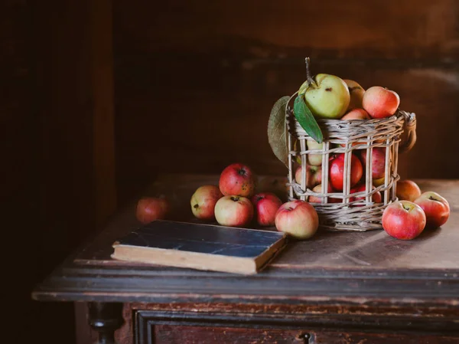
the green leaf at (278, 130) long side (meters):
0.10
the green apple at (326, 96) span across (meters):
0.07
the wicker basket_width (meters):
0.20
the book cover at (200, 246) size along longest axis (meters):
0.22
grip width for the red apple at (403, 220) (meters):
0.06
